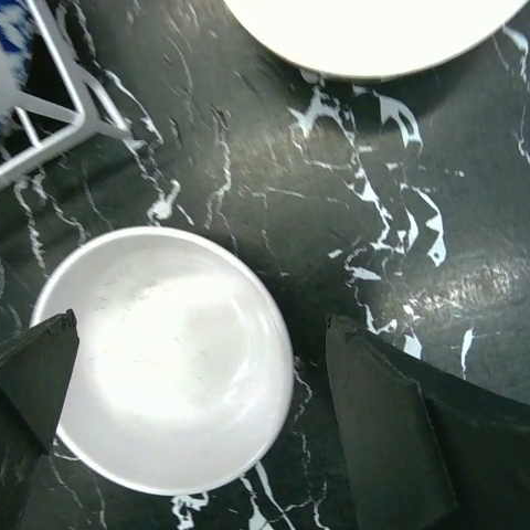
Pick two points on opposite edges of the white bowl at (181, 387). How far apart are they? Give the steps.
Actual span ≈ 11.0 cm
Edge pixels: (137, 228), (197, 492)
Span in pixels = sqrt((197 - 137)^2 + (492 - 228)^2) = 271 px
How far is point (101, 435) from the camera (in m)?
0.212
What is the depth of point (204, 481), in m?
0.195
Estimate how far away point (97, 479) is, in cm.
26.6
